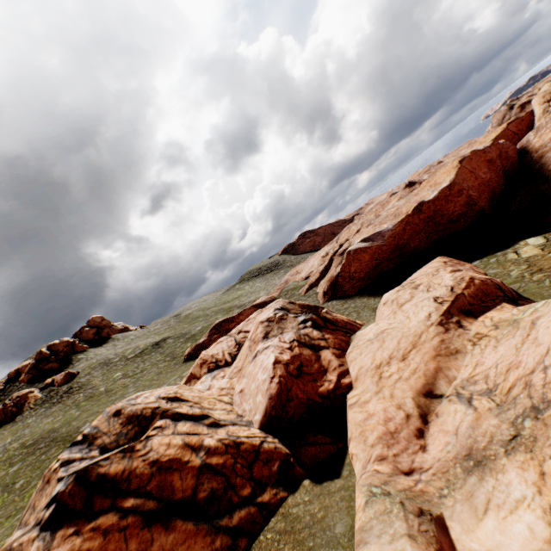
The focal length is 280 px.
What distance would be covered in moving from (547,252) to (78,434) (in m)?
49.5

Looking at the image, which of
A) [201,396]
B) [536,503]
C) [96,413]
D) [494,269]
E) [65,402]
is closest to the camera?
[536,503]

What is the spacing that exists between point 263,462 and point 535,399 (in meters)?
12.3

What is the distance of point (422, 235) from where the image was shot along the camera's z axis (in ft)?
123

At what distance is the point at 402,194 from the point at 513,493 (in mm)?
56627

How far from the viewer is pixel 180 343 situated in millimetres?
48156

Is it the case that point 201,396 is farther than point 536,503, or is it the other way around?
point 201,396

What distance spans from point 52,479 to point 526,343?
77.8 feet

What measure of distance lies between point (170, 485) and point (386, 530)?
32.3ft

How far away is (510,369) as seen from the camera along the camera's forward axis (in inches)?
458

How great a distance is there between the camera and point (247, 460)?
14664 millimetres

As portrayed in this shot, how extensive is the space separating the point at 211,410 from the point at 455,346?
638 inches

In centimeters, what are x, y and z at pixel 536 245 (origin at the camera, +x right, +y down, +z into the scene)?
(2487, -283, 2622)

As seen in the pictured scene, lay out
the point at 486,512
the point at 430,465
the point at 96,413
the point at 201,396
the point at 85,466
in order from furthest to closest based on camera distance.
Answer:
the point at 96,413
the point at 201,396
the point at 85,466
the point at 430,465
the point at 486,512

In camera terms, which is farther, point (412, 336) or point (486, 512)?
point (412, 336)

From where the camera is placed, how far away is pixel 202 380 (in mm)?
28141

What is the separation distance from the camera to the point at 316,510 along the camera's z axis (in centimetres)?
1236

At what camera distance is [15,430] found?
39.4 m

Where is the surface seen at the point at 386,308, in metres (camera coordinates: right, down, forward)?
(9.67, 2.87, 23.89)

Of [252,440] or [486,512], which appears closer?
[486,512]

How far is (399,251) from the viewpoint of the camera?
37.4 meters

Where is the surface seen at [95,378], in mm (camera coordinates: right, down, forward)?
(-29972, 17178, 46000)

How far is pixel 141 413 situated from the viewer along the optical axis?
17344 millimetres
